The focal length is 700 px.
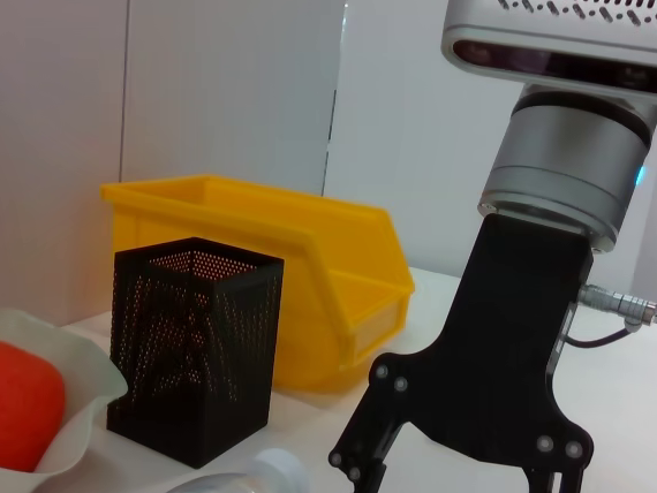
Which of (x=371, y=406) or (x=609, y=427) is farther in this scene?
(x=609, y=427)

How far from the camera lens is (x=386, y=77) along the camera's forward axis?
90.8cm

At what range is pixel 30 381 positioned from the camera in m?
0.344

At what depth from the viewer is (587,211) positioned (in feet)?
0.678

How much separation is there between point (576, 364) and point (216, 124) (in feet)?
1.346

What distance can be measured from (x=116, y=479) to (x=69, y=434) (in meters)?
0.065

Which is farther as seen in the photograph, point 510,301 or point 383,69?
point 383,69

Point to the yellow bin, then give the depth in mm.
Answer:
(299, 256), 472 mm

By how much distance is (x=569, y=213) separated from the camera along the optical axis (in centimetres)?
20.6

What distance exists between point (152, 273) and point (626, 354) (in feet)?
1.599

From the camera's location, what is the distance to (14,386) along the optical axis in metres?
0.335

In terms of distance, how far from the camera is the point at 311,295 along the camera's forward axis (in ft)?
1.556

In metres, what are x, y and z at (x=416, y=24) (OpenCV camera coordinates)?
(0.109, -0.276, 0.883)

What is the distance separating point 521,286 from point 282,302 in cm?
28.4

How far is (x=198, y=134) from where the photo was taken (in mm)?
682

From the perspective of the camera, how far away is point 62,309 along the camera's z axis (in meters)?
0.568

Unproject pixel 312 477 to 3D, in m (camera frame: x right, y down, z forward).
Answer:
(-0.009, 0.131, 0.397)

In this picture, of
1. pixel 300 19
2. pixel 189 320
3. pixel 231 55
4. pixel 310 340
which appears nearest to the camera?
pixel 189 320
